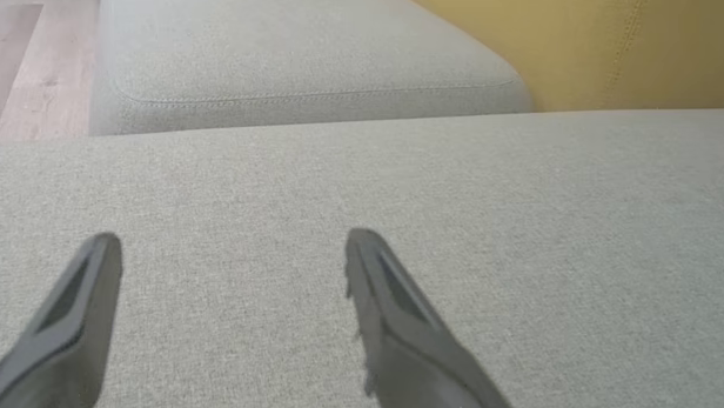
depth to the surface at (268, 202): 15.1 inches
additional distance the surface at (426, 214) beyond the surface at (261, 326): 4.0 inches
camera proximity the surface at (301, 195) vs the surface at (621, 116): the surface at (301, 195)
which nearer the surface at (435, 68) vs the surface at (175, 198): the surface at (175, 198)
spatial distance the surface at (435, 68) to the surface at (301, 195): 16.6 inches
